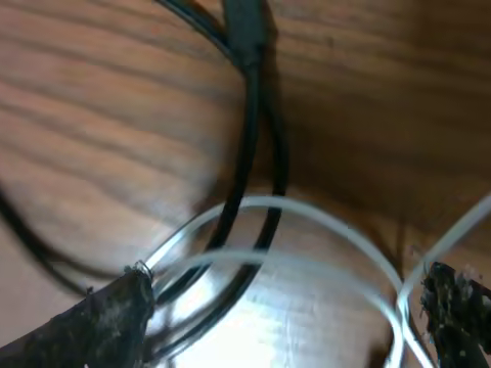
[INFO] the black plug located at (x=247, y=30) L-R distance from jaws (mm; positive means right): -11
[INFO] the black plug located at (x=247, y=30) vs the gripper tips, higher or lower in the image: higher
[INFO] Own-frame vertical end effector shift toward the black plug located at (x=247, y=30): up
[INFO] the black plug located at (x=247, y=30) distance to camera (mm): 114
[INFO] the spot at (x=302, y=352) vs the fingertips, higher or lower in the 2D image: lower
